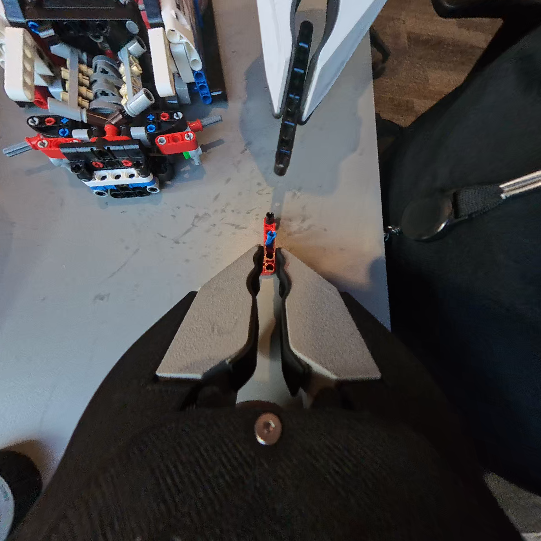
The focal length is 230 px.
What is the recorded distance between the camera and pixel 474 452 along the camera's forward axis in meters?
0.162

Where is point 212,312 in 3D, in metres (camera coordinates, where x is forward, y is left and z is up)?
(0.085, 0.022, -0.016)

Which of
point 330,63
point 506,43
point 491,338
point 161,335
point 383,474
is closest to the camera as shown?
point 383,474

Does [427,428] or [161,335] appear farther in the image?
[161,335]

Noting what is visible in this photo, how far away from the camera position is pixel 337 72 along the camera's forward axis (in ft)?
0.366

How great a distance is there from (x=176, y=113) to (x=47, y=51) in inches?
3.37

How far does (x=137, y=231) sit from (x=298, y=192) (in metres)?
0.114

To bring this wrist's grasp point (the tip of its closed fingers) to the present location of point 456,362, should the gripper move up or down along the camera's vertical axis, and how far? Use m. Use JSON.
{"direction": "down", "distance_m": 0.075}

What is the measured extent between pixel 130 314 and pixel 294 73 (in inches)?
6.49

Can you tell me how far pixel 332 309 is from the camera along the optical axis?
0.284 feet

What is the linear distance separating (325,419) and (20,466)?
163 millimetres

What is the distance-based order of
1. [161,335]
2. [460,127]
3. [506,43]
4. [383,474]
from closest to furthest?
1. [383,474]
2. [161,335]
3. [460,127]
4. [506,43]

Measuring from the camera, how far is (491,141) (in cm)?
13.4

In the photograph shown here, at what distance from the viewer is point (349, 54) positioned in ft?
0.354

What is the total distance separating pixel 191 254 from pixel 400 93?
1.427m

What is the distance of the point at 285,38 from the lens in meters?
0.102

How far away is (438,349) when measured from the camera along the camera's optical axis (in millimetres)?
156

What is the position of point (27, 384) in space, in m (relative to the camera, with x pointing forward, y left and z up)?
(0.125, 0.134, -0.063)

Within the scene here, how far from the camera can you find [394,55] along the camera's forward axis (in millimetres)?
1132

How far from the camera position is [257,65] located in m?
0.188

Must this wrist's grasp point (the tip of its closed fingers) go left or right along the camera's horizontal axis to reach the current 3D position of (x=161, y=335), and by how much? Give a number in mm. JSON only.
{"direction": "left", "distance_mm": 36}

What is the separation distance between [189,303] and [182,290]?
6.0 centimetres

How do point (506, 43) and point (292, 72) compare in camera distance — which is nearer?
point (292, 72)

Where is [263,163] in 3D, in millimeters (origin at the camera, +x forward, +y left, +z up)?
(170, 6, 80)

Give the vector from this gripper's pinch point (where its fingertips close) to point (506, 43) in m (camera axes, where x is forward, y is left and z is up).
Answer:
(0.178, -0.344, 0.315)

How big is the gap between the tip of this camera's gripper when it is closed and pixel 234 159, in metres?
0.074

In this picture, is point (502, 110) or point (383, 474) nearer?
point (383, 474)
